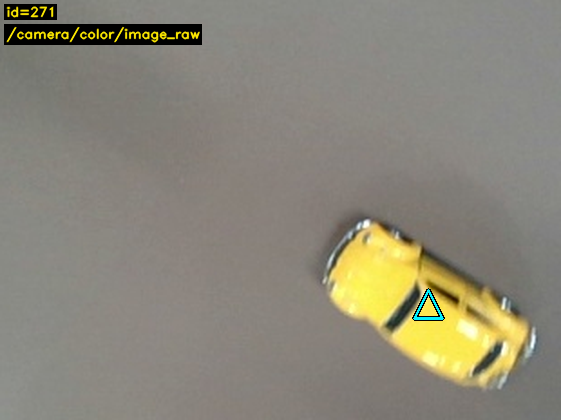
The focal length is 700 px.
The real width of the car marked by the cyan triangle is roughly 1.9 inches.
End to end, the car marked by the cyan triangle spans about 4.3 inches.
